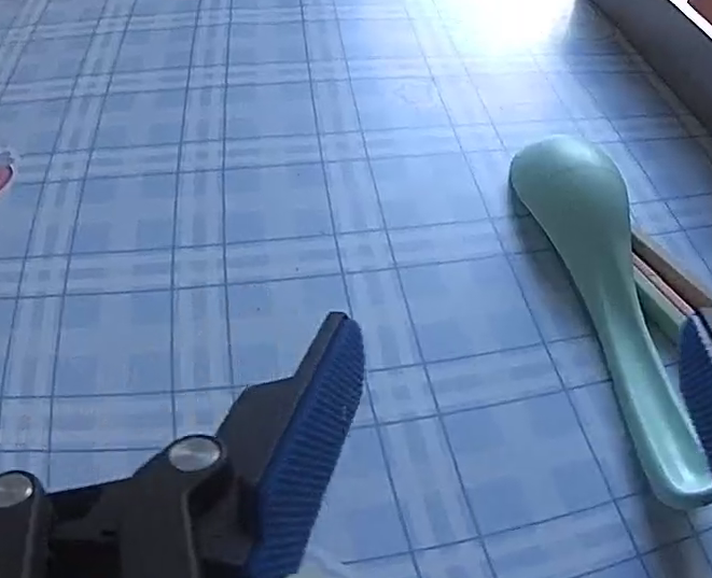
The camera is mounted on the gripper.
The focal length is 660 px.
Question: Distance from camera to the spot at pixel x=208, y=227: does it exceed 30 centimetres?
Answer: nope

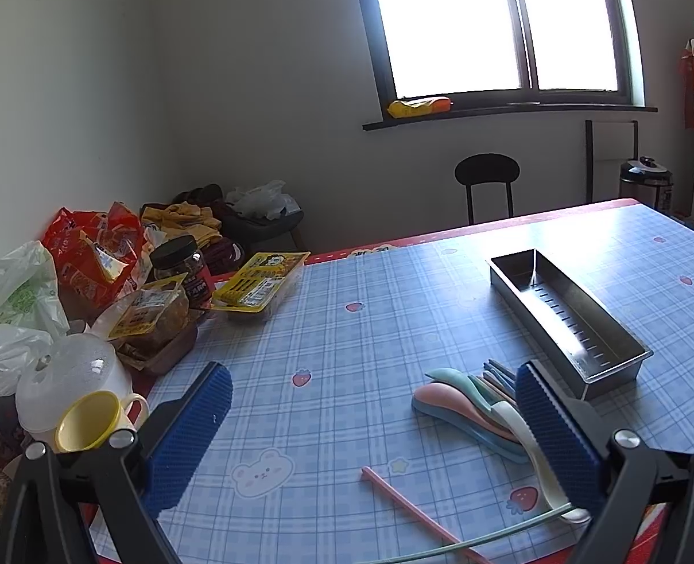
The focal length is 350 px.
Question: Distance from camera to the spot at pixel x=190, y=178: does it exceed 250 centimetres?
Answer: nope

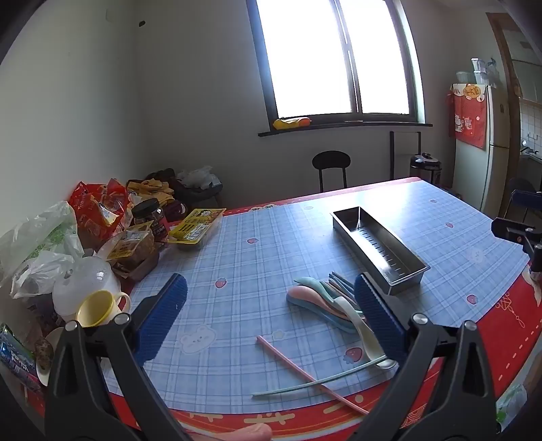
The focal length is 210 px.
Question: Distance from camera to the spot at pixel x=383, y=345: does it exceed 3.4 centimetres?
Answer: yep

